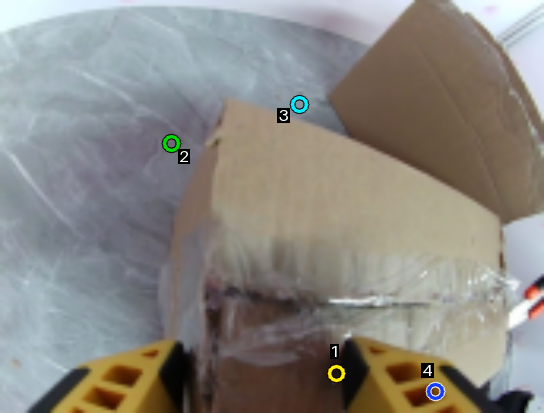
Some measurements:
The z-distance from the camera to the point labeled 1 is 9.4 centimeters.
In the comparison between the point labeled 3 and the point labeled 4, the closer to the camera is the point labeled 4.
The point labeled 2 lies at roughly 25.3 centimeters from the camera.
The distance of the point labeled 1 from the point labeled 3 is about 30.9 centimeters.
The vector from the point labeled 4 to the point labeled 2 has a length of 26.5 centimeters.
